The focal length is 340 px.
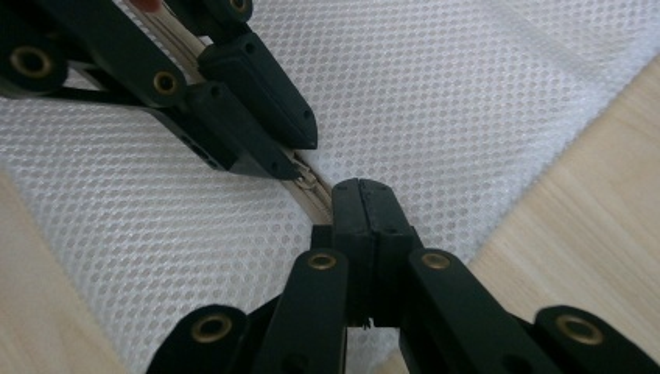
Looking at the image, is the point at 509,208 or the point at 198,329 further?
the point at 509,208

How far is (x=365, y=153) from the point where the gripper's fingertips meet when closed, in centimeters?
2.5

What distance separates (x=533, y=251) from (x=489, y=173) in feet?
0.10

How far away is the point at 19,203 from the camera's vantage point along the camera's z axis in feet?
0.40

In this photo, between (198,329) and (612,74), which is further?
(612,74)

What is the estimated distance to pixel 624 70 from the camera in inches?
5.58

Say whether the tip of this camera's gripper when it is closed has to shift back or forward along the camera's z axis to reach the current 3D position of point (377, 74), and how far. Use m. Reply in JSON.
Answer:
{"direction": "forward", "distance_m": 0.024}

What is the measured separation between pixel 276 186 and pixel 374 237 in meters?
0.06

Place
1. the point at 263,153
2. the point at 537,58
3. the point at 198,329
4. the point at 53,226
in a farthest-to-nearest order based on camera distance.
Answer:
the point at 537,58, the point at 53,226, the point at 263,153, the point at 198,329

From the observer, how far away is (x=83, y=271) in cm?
11.4

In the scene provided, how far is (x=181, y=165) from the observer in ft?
0.41

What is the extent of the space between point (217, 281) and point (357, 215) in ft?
0.20

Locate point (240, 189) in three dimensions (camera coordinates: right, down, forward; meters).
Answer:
(-0.032, 0.001, 0.122)

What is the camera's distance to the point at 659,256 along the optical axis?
122 mm

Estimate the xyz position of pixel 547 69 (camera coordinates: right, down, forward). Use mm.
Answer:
(90, -48, 139)

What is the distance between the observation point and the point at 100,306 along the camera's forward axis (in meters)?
0.11

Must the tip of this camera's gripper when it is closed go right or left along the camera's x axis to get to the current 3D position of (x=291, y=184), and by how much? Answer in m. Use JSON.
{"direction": "left", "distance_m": 0.022}

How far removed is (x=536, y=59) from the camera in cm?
13.9

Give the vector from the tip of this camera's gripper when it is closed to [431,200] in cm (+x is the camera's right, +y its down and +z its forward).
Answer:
(2.9, -0.2, 1.2)

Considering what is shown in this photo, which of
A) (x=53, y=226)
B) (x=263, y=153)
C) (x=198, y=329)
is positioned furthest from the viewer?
(x=53, y=226)

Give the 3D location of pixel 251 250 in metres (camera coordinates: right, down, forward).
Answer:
(-0.027, 0.022, 0.116)

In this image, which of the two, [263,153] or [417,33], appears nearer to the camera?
[263,153]

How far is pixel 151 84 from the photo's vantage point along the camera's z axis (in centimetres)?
7.3

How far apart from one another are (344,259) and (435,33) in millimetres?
117

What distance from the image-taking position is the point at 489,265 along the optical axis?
120 mm

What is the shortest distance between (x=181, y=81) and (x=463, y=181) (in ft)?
0.33
